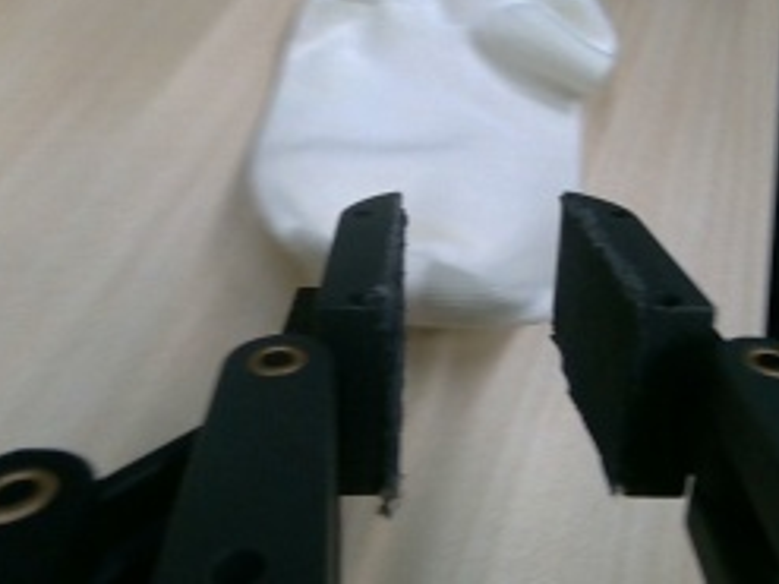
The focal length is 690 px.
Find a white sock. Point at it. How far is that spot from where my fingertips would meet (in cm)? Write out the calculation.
Where the fingertips would meet: at (481, 250), depth ≈ 11.4 cm
White sock: at (449, 55), depth ≈ 19.4 cm
Ahead = object depth - fingertip depth = 19.4 - 11.4 = 8.0 cm
Right of the fingertips ≈ -0.2 cm
Down from the fingertips ≈ -5.0 cm
Total distance = √(ahead² + right² + down²) = √(8.0² + (-0.2)² + (-5.0)²) = 9.4 cm
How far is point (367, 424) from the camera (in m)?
0.076
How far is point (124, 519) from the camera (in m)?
0.061
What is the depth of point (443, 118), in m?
0.189
